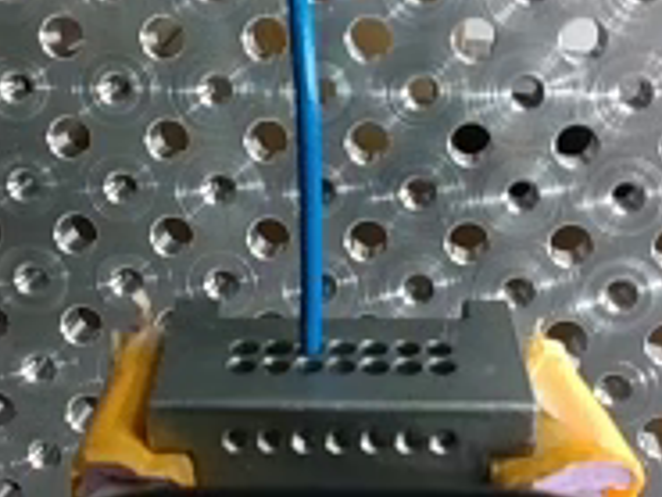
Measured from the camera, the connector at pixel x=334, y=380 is 113 millimetres away.
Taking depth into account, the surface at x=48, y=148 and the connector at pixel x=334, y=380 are 123 millimetres apart.
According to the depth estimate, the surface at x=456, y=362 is 115 millimetres from the camera.
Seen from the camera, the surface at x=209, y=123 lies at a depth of 212 millimetres.
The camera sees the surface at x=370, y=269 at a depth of 218 millimetres.
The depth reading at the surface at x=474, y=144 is 210 millimetres.
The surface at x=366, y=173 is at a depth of 212 millimetres.
